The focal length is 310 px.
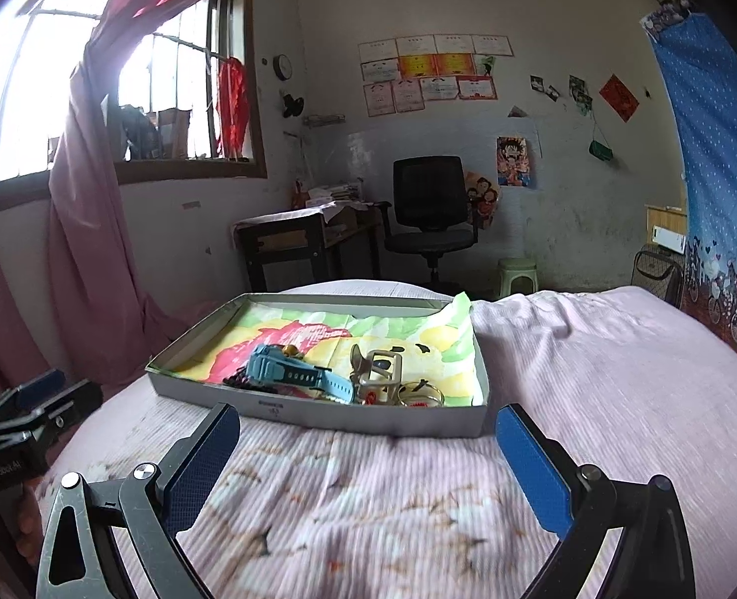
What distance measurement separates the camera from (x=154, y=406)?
25.2 centimetres

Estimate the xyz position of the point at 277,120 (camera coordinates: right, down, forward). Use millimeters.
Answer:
(-525, -1067, 1526)

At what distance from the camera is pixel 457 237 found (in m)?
1.604

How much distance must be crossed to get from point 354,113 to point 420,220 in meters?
0.972

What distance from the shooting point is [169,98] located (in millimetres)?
842

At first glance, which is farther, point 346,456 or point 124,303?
point 124,303

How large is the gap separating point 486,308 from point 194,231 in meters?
0.963

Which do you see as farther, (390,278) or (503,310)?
(390,278)

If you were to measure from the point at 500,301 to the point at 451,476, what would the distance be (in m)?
0.537

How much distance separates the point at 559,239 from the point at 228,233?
212.6cm

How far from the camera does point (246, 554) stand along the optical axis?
0.117 metres

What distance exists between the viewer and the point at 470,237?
154.8 cm

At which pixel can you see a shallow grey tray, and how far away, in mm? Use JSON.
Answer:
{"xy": [313, 416], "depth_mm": 237}

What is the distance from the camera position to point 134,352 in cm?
57.0

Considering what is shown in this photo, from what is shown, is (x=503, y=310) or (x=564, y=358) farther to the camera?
(x=503, y=310)

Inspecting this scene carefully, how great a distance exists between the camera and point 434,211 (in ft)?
5.971

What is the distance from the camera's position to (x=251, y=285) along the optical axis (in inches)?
48.65

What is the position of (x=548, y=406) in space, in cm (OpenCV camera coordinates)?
(18.3, 10.6, 25.8)

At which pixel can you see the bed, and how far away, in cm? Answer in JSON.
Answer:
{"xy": [587, 381], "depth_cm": 27.4}
